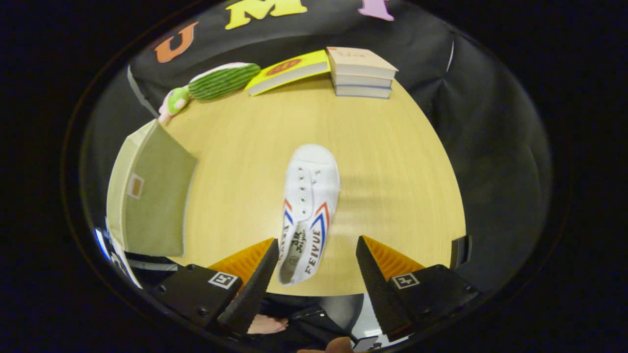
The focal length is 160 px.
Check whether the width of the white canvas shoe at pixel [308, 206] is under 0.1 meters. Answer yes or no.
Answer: Yes.
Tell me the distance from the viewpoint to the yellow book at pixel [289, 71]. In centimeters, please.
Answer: The camera is 33.9 centimeters from the yellow book at pixel [289, 71].
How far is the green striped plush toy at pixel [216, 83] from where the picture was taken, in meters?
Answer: Depth: 0.345 meters.
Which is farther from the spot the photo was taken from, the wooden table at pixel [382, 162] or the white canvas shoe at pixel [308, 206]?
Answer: I think the wooden table.
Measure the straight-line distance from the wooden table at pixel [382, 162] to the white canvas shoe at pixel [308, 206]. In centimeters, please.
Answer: It comes to 18.5 centimeters.
